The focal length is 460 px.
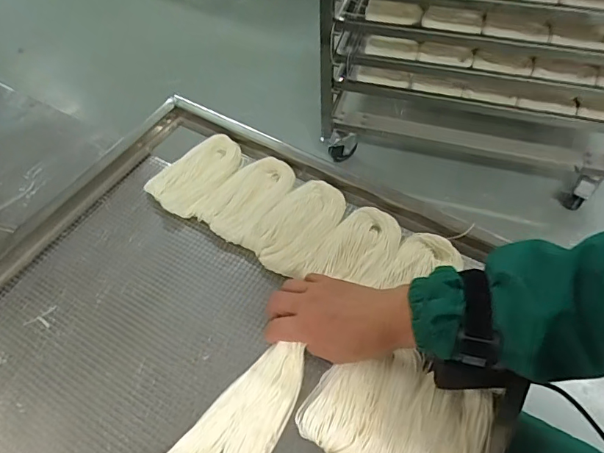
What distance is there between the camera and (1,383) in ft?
1.62

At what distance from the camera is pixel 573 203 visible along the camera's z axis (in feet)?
4.50

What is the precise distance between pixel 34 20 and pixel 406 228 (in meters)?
2.11

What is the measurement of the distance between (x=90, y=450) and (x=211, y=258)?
0.24 meters

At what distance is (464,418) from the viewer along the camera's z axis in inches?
17.70

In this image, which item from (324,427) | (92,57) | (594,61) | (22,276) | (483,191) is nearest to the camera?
(324,427)

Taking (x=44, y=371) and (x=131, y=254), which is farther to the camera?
(x=131, y=254)

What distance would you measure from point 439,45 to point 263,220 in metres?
0.85

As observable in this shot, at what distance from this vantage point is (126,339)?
51.9 centimetres

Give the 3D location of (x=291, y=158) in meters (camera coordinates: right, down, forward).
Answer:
(-0.015, -0.095, 0.646)

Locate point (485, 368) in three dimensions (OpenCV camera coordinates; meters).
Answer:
(0.172, 0.133, 0.433)

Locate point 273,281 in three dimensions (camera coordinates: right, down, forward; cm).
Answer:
(-3.4, 6.5, 54.7)

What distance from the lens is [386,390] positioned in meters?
0.47

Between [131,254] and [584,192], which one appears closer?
[131,254]

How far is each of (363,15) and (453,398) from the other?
995 millimetres

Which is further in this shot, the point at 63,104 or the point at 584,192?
the point at 63,104

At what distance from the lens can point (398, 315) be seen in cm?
43.0

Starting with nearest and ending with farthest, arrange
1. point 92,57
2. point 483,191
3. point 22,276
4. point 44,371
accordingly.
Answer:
1. point 44,371
2. point 22,276
3. point 483,191
4. point 92,57

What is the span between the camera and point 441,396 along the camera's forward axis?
0.46 meters

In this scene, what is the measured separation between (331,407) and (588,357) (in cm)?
22.9

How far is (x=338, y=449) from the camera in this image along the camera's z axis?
43.1 centimetres

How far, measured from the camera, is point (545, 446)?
18.21 inches

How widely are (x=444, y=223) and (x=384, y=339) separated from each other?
20.5cm
